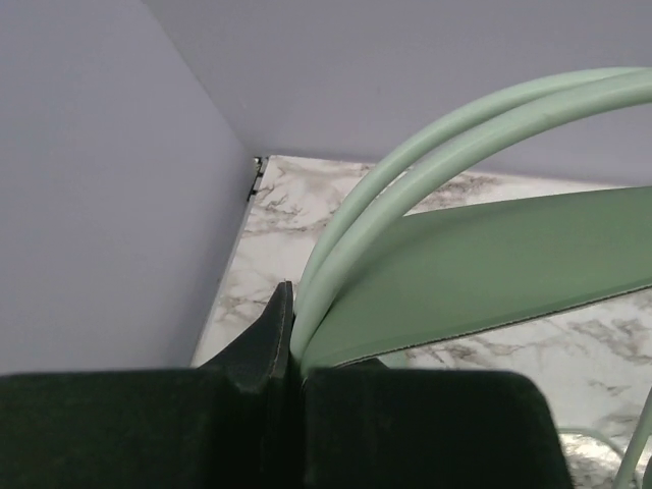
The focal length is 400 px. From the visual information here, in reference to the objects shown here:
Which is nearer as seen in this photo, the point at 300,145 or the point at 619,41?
the point at 619,41

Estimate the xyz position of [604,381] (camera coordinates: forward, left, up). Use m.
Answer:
(0.382, -0.268, -0.128)

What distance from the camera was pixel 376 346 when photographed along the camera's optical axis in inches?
3.10

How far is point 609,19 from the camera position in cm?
28.9

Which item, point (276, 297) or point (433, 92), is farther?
point (433, 92)

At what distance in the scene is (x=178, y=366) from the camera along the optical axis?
0.497 meters

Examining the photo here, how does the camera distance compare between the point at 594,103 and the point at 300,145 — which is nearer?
the point at 594,103

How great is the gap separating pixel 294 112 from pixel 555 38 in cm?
28.3

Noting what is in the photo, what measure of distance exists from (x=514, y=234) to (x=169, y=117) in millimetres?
436

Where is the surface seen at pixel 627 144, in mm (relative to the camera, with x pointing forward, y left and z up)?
(397, -301, 106)

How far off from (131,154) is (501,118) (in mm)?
398

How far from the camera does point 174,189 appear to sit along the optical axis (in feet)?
1.505

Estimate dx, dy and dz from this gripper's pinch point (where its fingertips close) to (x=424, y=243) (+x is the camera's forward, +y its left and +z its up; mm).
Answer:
(-55, -29, 20)

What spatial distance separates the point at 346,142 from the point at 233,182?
6.76 inches

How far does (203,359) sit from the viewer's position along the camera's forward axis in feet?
1.600

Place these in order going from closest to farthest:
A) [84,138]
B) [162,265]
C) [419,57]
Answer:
[84,138] → [419,57] → [162,265]

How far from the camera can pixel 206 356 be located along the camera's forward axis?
1.599ft

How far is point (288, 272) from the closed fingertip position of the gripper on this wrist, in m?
0.356

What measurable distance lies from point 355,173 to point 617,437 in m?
0.398

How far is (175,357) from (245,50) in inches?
14.38

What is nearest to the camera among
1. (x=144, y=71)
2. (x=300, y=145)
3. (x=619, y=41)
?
(x=619, y=41)

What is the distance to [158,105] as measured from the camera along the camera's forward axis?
1.370 ft

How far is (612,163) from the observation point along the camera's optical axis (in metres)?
0.426

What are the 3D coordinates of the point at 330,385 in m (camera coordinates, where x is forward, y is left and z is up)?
(0.035, 0.000, -0.012)

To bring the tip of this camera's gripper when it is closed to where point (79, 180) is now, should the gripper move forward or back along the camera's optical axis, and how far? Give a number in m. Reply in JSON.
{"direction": "forward", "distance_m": 0.197}

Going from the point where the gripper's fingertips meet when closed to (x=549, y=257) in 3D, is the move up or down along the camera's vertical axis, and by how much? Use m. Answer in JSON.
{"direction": "up", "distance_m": 0.017}

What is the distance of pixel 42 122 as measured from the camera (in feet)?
1.012
